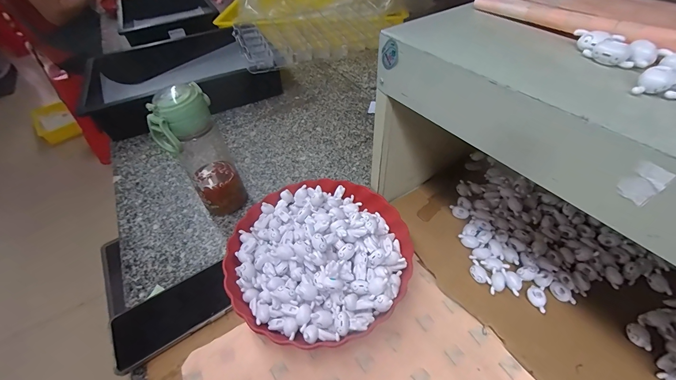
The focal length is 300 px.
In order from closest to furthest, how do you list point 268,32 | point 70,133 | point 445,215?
point 445,215 → point 268,32 → point 70,133

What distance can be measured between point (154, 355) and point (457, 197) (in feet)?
1.534

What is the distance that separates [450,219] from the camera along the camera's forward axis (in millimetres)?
455

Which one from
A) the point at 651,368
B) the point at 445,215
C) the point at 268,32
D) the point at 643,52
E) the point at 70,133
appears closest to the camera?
the point at 643,52

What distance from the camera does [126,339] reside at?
36.0cm

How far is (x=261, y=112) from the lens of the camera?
0.714m

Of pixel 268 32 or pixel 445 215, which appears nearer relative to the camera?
pixel 445 215

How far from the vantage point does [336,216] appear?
0.408 m

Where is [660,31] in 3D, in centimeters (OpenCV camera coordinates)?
(24.5, -12.0, 22.6)

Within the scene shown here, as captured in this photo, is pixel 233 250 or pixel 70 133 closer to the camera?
pixel 233 250

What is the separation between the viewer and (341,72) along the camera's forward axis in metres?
0.834

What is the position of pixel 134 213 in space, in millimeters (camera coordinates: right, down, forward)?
(-354, 41, 517)

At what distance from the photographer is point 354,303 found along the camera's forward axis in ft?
1.099

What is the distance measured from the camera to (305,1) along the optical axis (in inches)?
44.48

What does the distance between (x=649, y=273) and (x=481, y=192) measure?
217 millimetres

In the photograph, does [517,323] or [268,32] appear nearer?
[517,323]

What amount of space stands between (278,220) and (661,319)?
47.1 cm

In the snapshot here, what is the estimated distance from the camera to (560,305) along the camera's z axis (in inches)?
14.18

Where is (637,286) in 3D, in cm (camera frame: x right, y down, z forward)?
(37.2, 12.0, 36.9)

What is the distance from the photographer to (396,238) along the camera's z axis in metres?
0.419

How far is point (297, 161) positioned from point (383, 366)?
0.386m

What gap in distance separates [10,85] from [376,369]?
278.6 cm

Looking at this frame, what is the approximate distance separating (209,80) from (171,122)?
0.337 m
